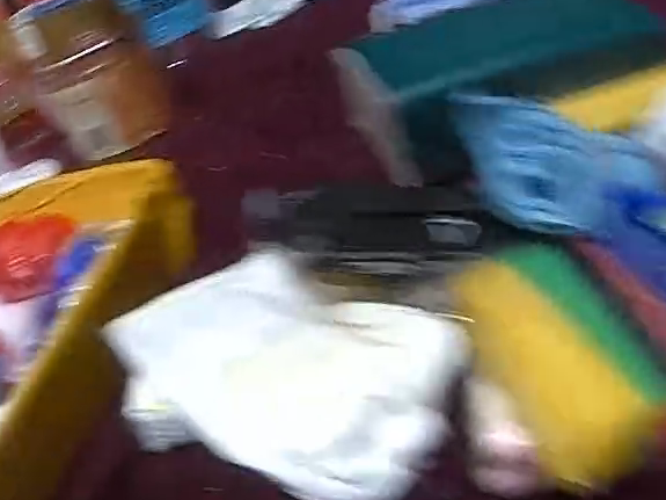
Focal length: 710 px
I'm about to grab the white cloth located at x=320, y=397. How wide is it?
Approximately 2.3 inches.
